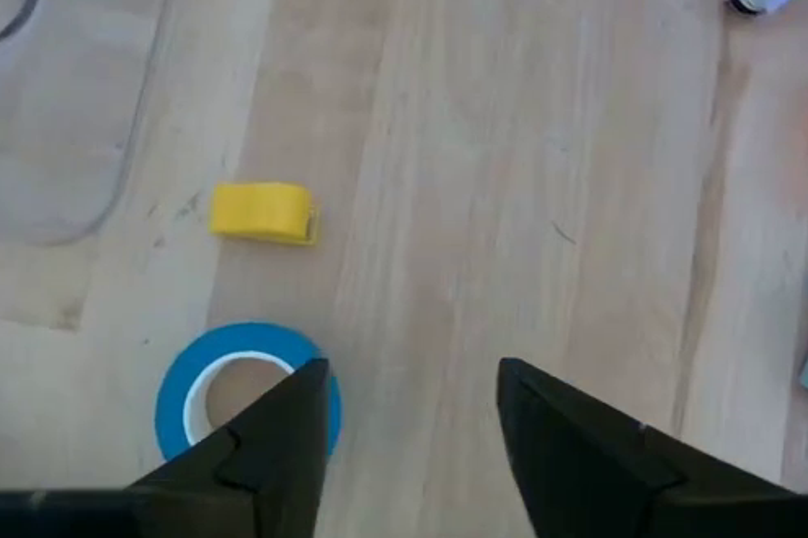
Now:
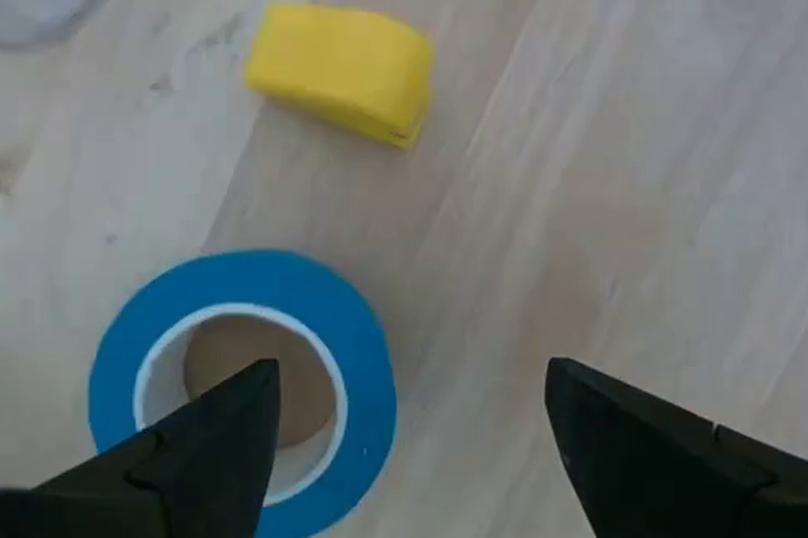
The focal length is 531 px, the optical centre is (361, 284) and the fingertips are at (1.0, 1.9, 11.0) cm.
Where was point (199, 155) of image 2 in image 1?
[190, 278]
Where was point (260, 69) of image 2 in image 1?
[218, 223]
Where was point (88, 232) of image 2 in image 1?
[130, 340]
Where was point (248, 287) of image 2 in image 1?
[238, 343]
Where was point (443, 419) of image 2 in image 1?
[373, 407]
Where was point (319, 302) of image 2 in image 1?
[280, 343]
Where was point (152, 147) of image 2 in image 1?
[160, 280]
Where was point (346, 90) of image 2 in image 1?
[268, 223]
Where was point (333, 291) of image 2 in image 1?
[286, 336]
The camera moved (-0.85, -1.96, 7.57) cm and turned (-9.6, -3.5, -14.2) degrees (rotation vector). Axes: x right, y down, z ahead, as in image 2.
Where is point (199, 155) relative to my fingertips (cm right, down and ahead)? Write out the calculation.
Match in image 1: (190, 278)
Lens distortion: small
With the camera's turn undone = (190, 278) rotated by (9.6, 3.5, 14.2) degrees = (239, 151)
Disparity in x = 239 - 199 = 40 px
Pixels from centre = 239 - 361 = -122 px
Depth = (focal length * move right - pixels from centre * move ahead) / disparity = (531 * (-0.85) - (-122) * 7.57) / 40 = (-451.35 - (-923.54)) / 40 = 472.19 / 40 = 11.8 cm
Right of the camera = (x - centre x) * depth / focal length = (199 - 361) * 11.8 / 531 = -3.6 cm
Down from the camera = (y - centre y) * depth / focal length = (155 - 284) * 11.8 / 531 = -2.9 cm
Offset = (right, down, depth) - fingertips = (-3.6, -2.9, 11.8) - (1.0, 1.9, 11.0) = (-4.6, -4.8, 0.8) cm
Would the fingertips close on that exact spot? no
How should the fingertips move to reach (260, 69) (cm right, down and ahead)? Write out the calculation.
Match in image 1: (218, 223)
Lens distortion: small
With the camera's turn undone = (218, 223) rotated by (9.6, 3.5, 14.2) degrees = (278, 102)
Disparity in y = 102 - 69 = 33 px
Pixels from centre = 102 - 284 = -182 px
Depth = (focal length * move down - pixels from centre * move ahead) / disparity = (531 * (-1.96) - (-182) * 7.57) / 33 = (-1040.76 - (-1377.74)) / 33 = 336.98 / 33 = 10.2 cm
Right of the camera = (x - centre x) * depth / focal length = (260 - 361) * 10.2 / 531 = -1.9 cm
Down from the camera = (y - centre y) * depth / focal length = (69 - 284) * 10.2 / 531 = -4.1 cm
Offset = (right, down, depth) - fingertips = (-1.9, -4.1, 10.2) - (1.0, 1.9, 11.0) = (-2.9, -6.0, -0.8) cm
Would the fingertips close on that exact spot? no
